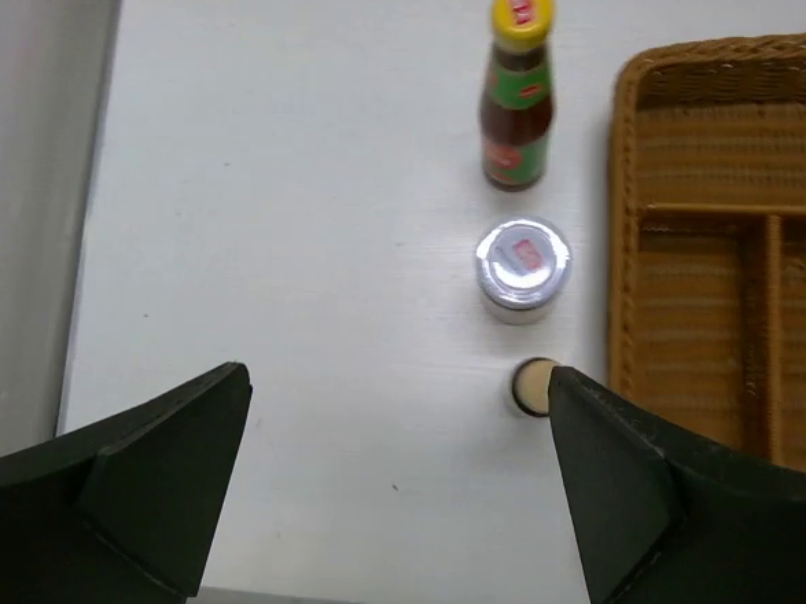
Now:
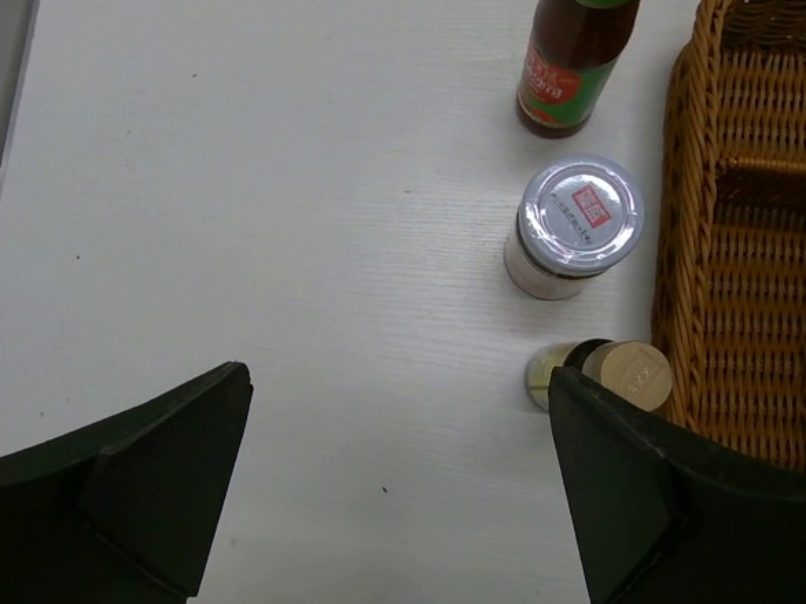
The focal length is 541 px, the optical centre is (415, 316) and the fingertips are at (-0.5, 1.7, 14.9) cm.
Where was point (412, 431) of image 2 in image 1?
[415, 438]
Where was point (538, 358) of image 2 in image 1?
[511, 374]
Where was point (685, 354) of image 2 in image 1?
[618, 364]
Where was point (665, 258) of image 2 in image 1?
[610, 284]
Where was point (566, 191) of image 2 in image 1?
[508, 245]
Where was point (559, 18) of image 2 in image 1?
[494, 113]
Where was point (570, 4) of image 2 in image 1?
[498, 106]
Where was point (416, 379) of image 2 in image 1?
[416, 396]
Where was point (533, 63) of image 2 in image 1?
[485, 141]
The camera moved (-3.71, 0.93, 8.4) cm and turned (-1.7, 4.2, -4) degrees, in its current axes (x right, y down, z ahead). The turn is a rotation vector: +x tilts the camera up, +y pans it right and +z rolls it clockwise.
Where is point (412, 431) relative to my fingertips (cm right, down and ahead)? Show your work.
In image 1: (415, 438)
Lens distortion: small
With the camera's turn undone = (415, 438) rotated by (1.7, -4.2, 4) degrees = (367, 420)
Parallax in x = 367 − 412 = -45 px
Pixels from centre = 367 − 415 = -48 px
Depth = (focal length × move right − pixels from centre × move ahead) / parallax = (541 × (-3.71) − (-48) × 8.4) / (-45) = (-2007.11 − (-403.2)) / (-45) = -1603.91 / (-45) = 35.6 cm
Right of the camera = (x − centre x) × depth / focal length = (412 − 415) × 35.6 / 541 = -0.2 cm
Down from the camera = (y − centre y) × depth / focal length = (431 − 316) × 35.6 / 541 = 7.6 cm
Offset = (right, down, depth) − fingertips = (-0.2, 7.6, 35.6) − (-0.5, 1.7, 14.9) = (0.3, 5.9, 20.7) cm
Between the fingers? no
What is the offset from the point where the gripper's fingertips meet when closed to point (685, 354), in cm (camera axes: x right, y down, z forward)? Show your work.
In image 1: (618, 364)
Lens distortion: small
With the camera's turn undone = (618, 364) rotated by (1.7, -4.2, 4) degrees = (570, 359)
Parallax in x = 570 − 685 = -115 px
Pixels from centre = 570 − 415 = 155 px
Depth = (focal length × move right − pixels from centre × move ahead) / parallax = (541 × (-3.71) − 155 × 8.4) / (-115) = (-2007.11 − 1302) / (-115) = -3309.11 / (-115) = 28.8 cm
Right of the camera = (x − centre x) × depth / focal length = (685 − 415) × 28.8 / 541 = 14.4 cm
Down from the camera = (y − centre y) × depth / focal length = (354 − 316) × 28.8 / 541 = 2.0 cm
Offset = (right, down, depth) − fingertips = (14.4, 2.0, 28.8) − (-0.5, 1.7, 14.9) = (14.9, 0.3, 13.9) cm
Between the fingers? no
